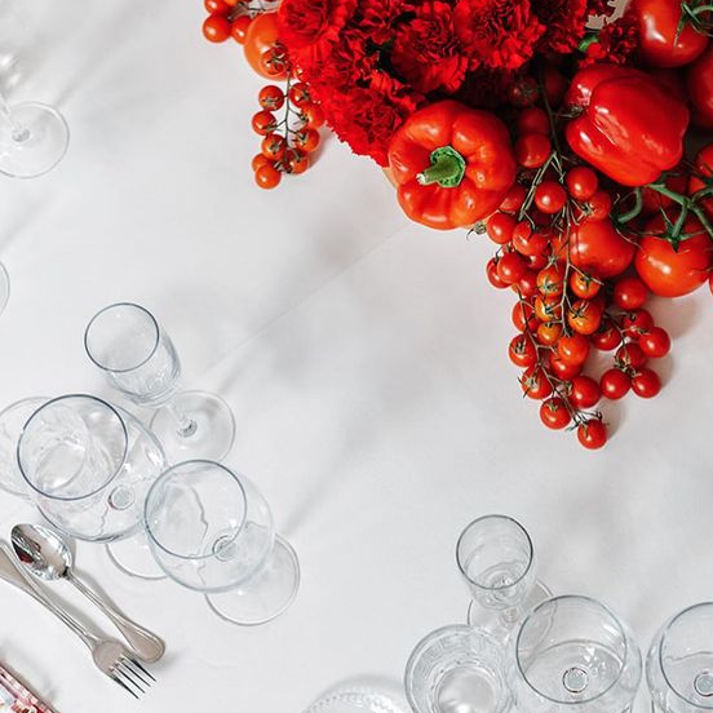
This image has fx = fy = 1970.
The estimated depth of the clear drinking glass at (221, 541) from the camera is 1.44 m.
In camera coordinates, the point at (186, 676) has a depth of 1.44 m.
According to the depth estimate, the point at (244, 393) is 1.50 m from the camera.
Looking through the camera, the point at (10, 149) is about 1.57 m away.
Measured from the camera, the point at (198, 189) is 1.56 m away.
